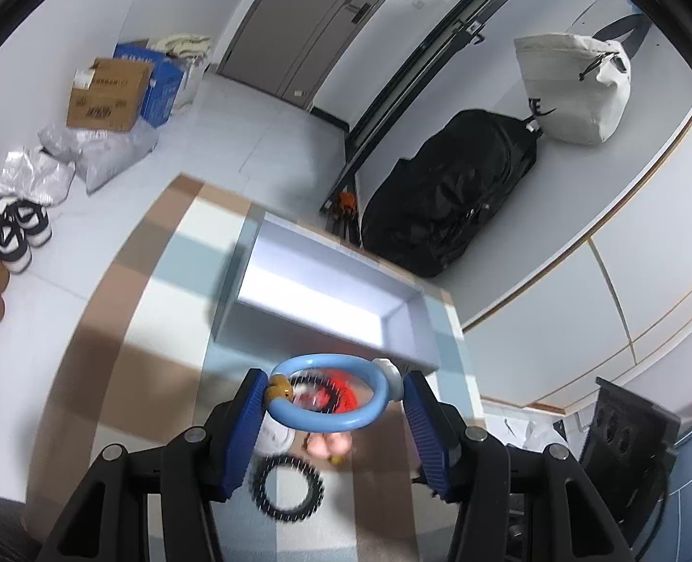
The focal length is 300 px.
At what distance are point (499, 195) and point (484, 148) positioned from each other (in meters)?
0.094

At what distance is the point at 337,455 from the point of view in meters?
0.191

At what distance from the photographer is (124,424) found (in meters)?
0.131

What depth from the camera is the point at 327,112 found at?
7.230 ft

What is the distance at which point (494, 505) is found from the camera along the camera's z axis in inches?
1.68

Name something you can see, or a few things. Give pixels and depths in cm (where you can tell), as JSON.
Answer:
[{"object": "light blue bangle", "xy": [373, 412]}, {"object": "black beaded bracelet", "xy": [286, 492]}, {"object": "white disc", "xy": [274, 435], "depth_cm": 18.7}, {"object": "white tote", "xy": [575, 88]}, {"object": "black bag", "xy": [450, 202], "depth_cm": 53.1}, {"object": "pink pig charm", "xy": [329, 446], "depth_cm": 19.0}]

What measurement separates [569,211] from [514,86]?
20.15 inches

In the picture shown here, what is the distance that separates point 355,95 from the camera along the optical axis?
2093 millimetres

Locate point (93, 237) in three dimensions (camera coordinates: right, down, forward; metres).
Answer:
(-0.679, -0.137, 0.580)

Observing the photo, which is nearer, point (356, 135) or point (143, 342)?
point (143, 342)

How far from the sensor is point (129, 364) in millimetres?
157

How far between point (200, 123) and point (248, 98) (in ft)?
2.401

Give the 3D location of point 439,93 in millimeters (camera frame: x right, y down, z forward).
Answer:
(391, -780, 1008)

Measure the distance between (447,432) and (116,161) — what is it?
1.061 m

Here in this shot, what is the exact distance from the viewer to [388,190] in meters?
0.701

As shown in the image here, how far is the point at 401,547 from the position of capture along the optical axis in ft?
0.552

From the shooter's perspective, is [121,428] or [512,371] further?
[512,371]

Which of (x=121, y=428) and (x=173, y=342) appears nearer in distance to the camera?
(x=121, y=428)
